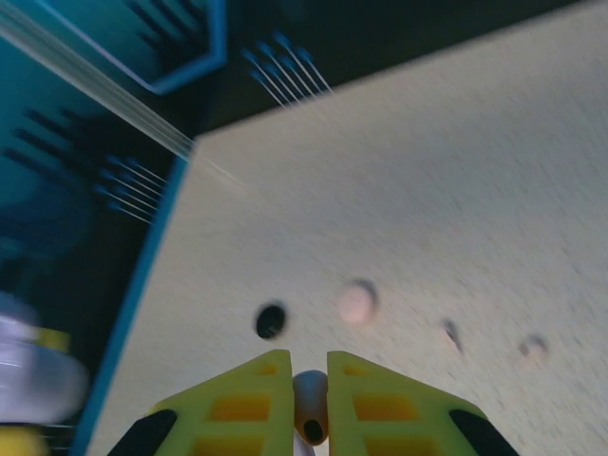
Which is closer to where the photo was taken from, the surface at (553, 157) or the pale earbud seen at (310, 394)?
the pale earbud seen at (310, 394)
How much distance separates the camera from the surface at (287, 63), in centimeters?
around 64.1 cm
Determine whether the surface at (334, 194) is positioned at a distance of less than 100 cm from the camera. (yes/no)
yes
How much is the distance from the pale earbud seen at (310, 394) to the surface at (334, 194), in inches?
around 18.9 in
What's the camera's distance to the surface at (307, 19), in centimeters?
around 55.7 cm
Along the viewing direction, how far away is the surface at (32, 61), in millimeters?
around 689 mm
